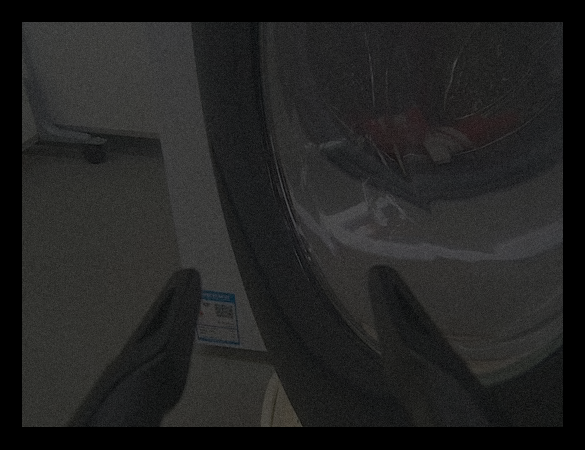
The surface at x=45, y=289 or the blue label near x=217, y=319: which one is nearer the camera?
the blue label near x=217, y=319

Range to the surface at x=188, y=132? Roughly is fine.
0.40 m

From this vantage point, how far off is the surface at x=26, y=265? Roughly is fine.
0.76 m

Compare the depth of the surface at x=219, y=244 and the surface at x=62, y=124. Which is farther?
the surface at x=62, y=124

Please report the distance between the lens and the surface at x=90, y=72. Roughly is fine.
1.01 m

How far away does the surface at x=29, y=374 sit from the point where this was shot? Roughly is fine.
0.58 m

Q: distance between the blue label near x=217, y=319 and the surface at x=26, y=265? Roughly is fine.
0.44 m

